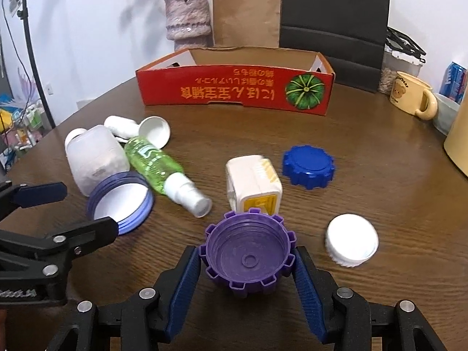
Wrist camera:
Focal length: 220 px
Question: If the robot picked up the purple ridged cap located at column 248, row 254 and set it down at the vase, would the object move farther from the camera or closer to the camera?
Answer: farther

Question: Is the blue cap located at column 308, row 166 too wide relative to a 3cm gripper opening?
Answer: yes

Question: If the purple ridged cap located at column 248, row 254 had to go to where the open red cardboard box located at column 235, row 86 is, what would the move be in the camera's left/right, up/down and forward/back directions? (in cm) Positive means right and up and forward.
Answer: [-1.7, +19.4, +18.0]

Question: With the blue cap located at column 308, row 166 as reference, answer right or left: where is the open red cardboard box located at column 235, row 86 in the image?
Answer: left

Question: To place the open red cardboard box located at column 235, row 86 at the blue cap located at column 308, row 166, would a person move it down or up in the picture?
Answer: down

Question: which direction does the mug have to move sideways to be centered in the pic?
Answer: left

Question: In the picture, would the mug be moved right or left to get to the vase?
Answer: left

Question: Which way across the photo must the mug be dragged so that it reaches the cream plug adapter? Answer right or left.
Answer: left

